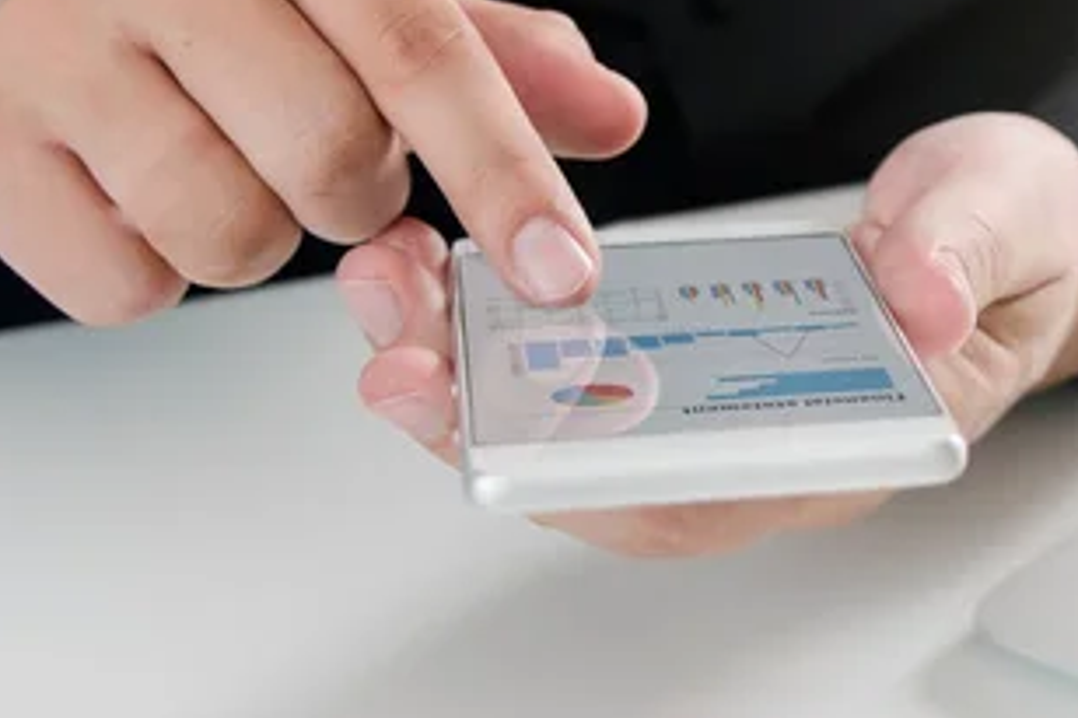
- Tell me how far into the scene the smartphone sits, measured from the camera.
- 55 cm
